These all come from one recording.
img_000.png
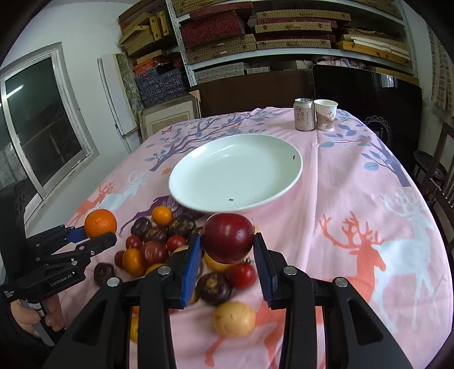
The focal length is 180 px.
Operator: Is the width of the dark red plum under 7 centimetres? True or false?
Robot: true
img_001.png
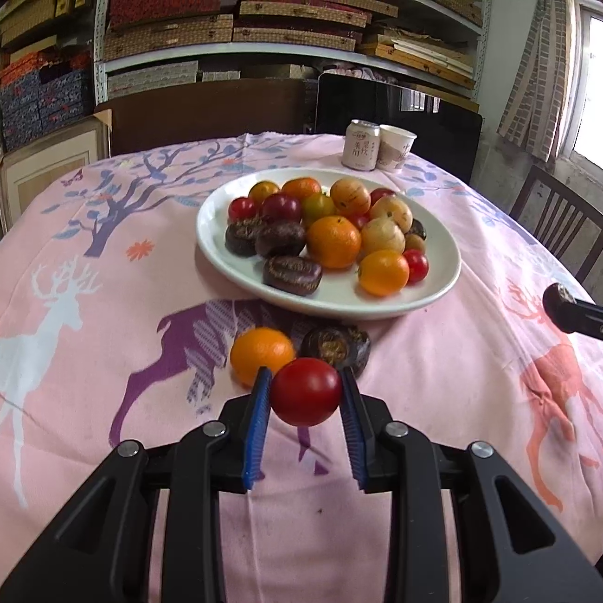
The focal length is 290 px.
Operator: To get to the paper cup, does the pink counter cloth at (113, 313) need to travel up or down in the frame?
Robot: up
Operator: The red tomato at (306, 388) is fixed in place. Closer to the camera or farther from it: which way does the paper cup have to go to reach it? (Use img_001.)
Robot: closer
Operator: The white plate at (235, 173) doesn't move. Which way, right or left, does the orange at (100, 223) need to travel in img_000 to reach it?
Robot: right
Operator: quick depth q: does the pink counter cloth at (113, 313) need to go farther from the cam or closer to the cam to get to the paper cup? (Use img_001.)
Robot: farther
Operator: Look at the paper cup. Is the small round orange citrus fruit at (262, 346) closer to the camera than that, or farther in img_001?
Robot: closer
